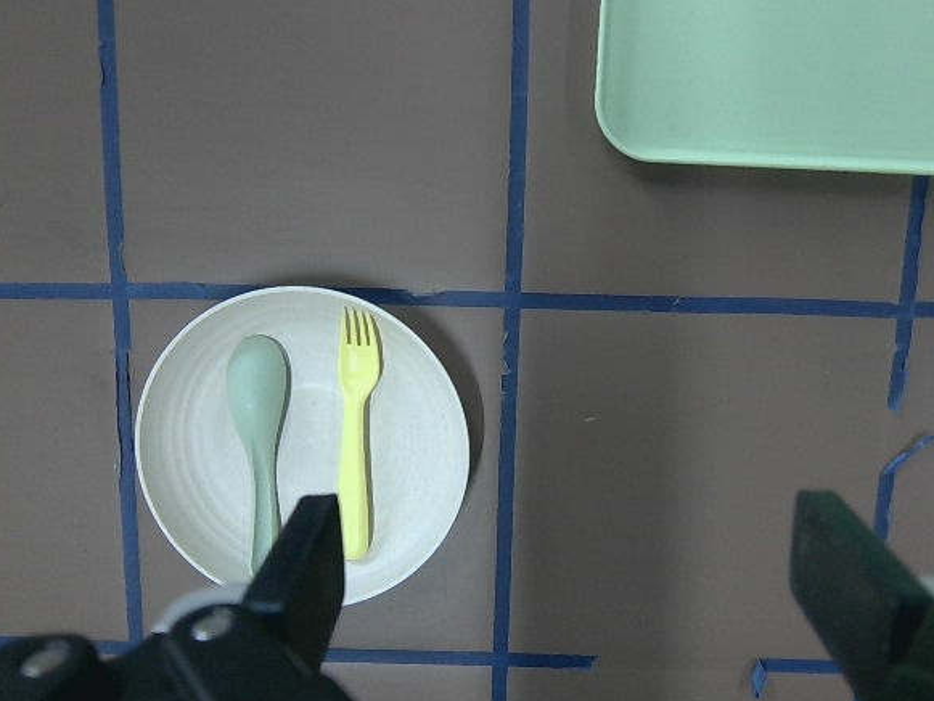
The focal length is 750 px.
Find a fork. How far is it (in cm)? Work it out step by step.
Location: (360, 336)
Endpoints: (359, 311), (359, 558)
Size in pixels = 558 - 311 = 247 px
True size: about 15.5 cm
Depth = focal length * true size / size in pixels = 750 * 15.5 / 247 = 47.1 cm
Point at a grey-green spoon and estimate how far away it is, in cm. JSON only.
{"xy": [258, 368], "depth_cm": 45.6}
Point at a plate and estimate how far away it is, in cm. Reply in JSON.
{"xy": [193, 465], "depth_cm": 46.8}
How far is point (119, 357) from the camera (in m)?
0.469
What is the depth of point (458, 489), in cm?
46.4
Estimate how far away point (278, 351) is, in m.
0.464
